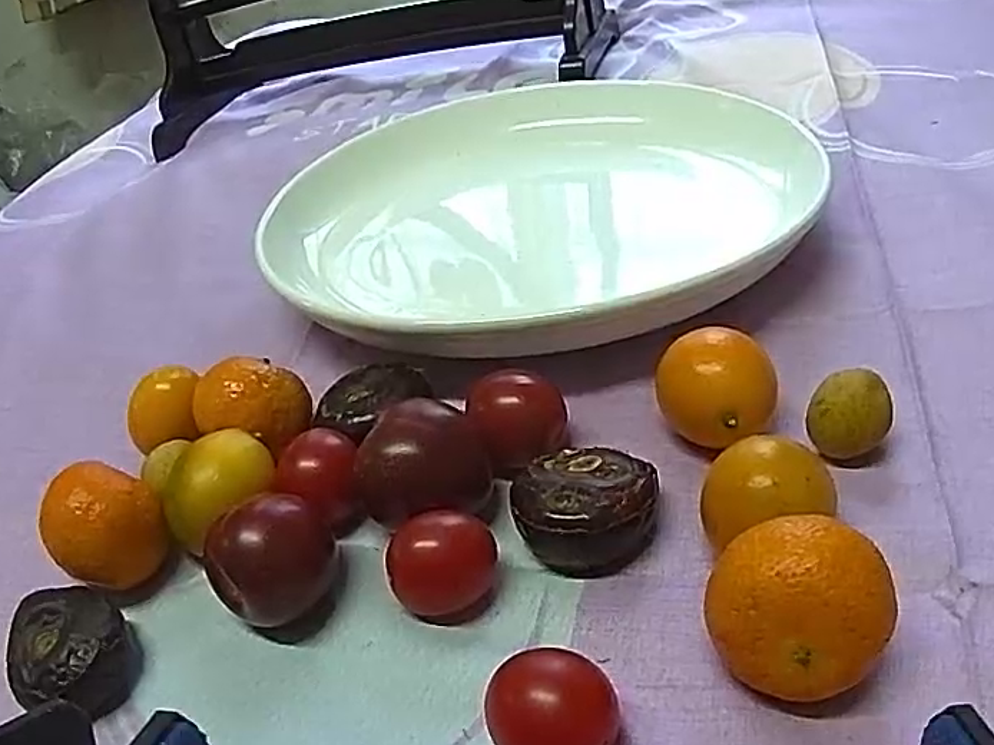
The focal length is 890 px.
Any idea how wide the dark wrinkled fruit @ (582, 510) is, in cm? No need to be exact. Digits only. 4
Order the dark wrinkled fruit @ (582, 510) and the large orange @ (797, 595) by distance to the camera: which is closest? large orange
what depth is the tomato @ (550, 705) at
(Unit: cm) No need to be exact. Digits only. 19
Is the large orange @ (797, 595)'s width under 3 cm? no
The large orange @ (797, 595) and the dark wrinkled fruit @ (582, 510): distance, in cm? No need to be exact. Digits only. 7
